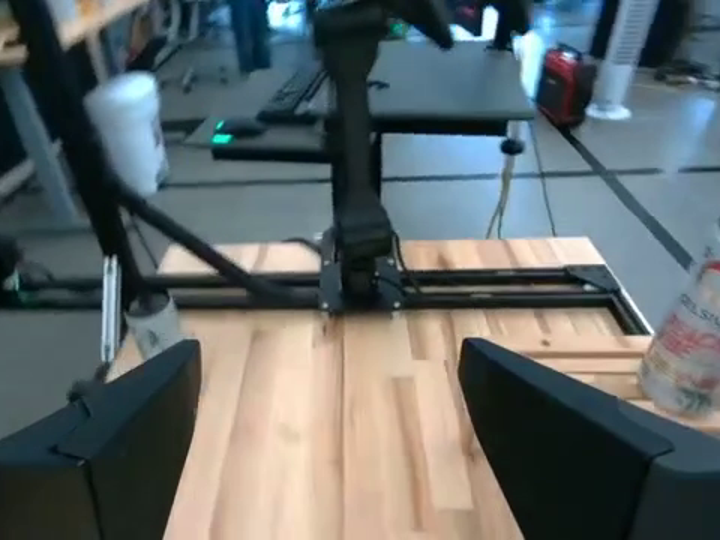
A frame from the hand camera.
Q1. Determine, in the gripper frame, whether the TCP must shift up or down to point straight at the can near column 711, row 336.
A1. down

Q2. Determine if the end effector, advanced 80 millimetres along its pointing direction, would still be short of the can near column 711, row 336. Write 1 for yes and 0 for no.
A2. 1

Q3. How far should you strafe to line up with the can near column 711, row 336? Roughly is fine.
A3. 278 millimetres right

